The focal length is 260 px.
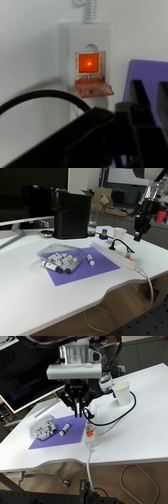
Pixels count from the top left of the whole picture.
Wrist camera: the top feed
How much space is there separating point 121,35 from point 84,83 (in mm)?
79

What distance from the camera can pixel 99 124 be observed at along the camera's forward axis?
0.113 m

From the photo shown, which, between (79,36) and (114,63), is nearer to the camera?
(79,36)

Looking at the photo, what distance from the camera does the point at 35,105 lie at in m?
0.303

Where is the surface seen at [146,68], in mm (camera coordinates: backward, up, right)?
(-328, 20, 80)

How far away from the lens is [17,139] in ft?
1.019

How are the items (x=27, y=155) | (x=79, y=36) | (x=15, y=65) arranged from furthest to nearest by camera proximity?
1. (x=15, y=65)
2. (x=79, y=36)
3. (x=27, y=155)

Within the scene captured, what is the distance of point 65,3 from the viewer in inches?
10.82

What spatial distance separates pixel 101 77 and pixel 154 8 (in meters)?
0.111

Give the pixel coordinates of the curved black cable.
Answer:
[39,94]

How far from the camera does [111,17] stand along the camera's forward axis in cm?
29.4

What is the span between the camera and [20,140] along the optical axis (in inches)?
12.28

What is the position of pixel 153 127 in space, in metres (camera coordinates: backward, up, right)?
(-0.104, -0.017, 0.028)

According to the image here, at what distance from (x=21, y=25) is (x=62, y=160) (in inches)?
8.07

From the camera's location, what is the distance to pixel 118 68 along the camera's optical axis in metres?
0.318

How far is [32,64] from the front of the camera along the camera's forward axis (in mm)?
287

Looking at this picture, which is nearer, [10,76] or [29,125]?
[10,76]

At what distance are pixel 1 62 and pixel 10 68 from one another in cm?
1.1
